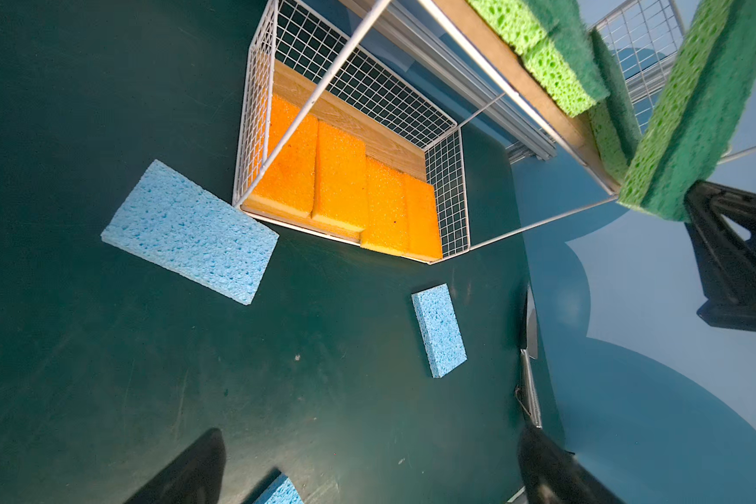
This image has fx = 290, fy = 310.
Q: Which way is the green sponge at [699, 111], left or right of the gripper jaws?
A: Right, judging by the image.
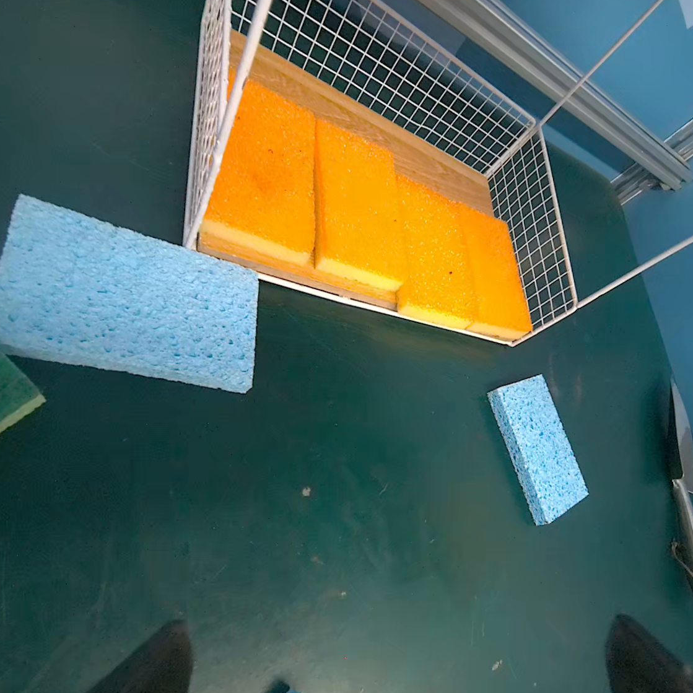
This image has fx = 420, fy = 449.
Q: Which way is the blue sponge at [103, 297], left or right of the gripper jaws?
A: Left, judging by the image.
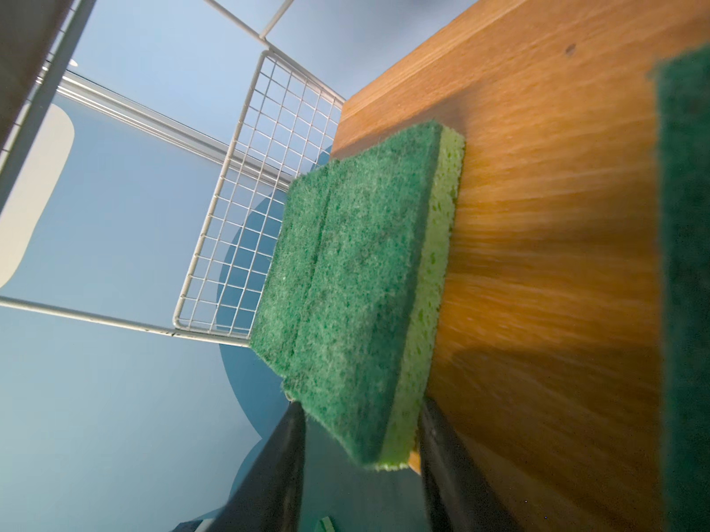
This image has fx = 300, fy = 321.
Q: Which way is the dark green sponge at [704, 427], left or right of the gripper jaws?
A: Right, judging by the image.
